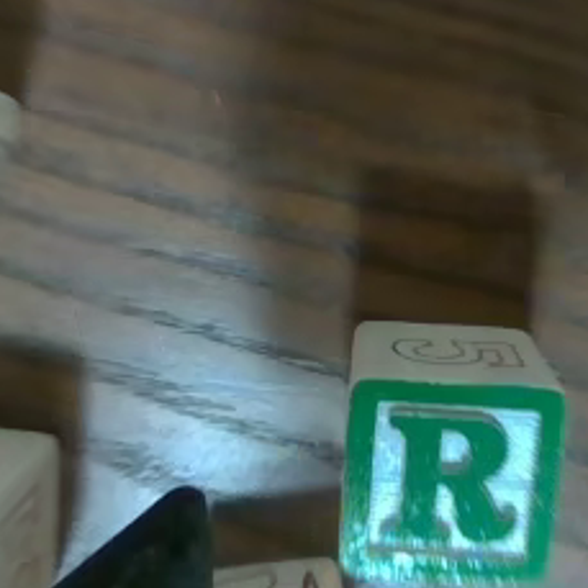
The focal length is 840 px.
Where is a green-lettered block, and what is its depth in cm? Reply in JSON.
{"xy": [455, 389], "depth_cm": 11.4}
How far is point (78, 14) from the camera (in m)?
0.133
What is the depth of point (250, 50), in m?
0.135
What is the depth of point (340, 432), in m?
0.146
